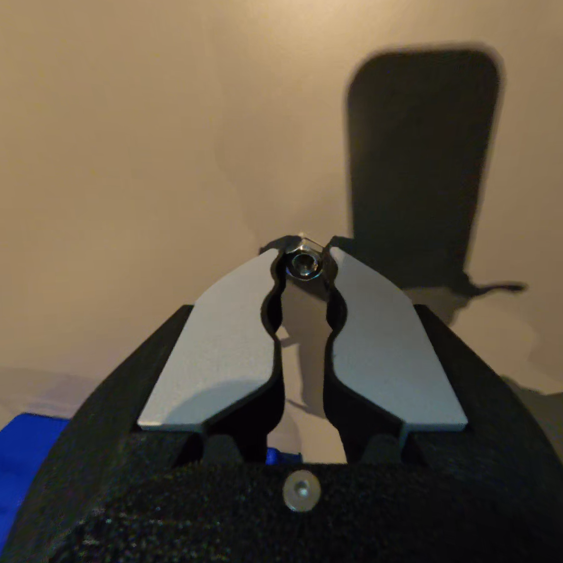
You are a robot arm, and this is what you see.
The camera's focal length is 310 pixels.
Please tell me the depth of pixel <502, 267> as seen from the camera. -> 127 mm
Please tell me the depth of pixel <485, 311> as seen from the camera. -> 142 mm
Please tell me the depth of pixel <204, 160> as seen from the camera. -> 130 mm
Please tell me the depth of pixel <545, 442> as seen from the camera. -> 58 mm
Please tell me the depth of pixel <266, 4> as seen from the camera. -> 95 mm
Please tell me the depth of pixel <246, 50> as seen from the camera. -> 103 mm
